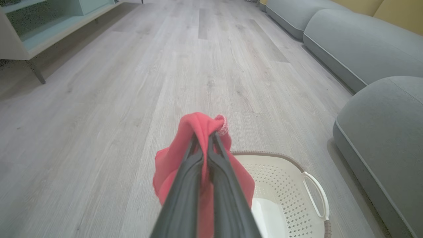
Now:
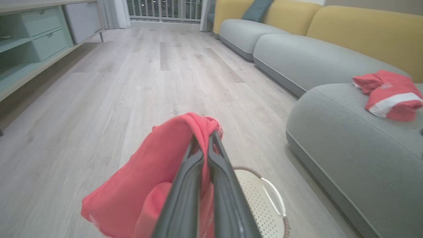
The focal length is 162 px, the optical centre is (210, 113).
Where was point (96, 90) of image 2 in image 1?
[133, 51]
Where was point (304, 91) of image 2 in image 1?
[361, 82]
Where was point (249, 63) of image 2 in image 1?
[297, 41]
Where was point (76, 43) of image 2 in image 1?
[117, 1]
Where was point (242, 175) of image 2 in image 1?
[280, 164]
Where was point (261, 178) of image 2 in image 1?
[304, 171]
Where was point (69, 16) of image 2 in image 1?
out of view
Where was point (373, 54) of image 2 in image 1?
out of view
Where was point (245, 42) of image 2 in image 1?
[296, 17]
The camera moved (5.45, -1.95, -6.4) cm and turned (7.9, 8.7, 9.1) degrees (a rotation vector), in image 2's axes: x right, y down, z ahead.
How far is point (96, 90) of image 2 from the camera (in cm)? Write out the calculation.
Same point in image 1: (133, 51)
Lens distortion: small
Without the rotation = (133, 51) rotated by (-7.9, -8.7, -9.1) degrees = (96, 86)
Shift in y = 86 - 90 = -4 px, too small to triangulate
Estimated depth ≈ 117.0 cm
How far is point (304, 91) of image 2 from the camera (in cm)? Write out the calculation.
Same point in image 1: (361, 82)
Lens distortion: too large to triangulate
Estimated depth ≈ 116.4 cm
